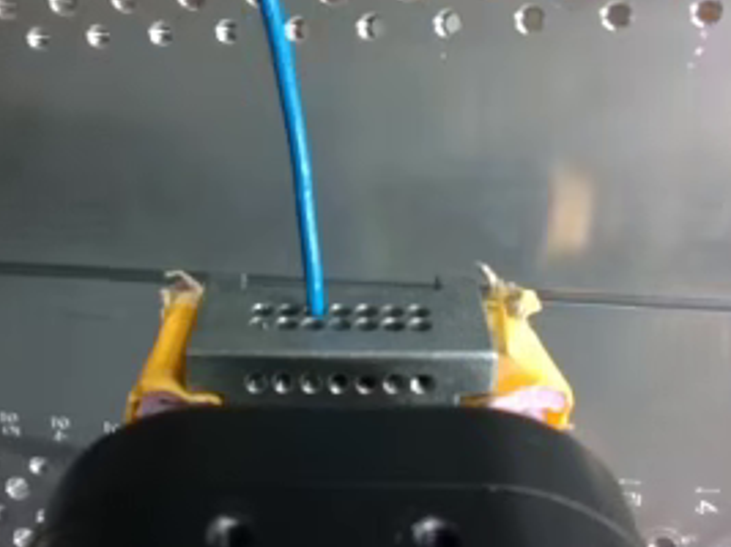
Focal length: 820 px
Seen from the camera, the grey connector seen at (332, 343) lies at a depth of eleven centimetres.
The real-world distance between the surface at (335, 195) and the surface at (83, 118) is approximately nine centimetres.
Of the two, the surface at (286, 419) and the surface at (335, 195), the one nearest the camera is the surface at (286, 419).
The surface at (521, 523) is at a depth of seven centimetres.
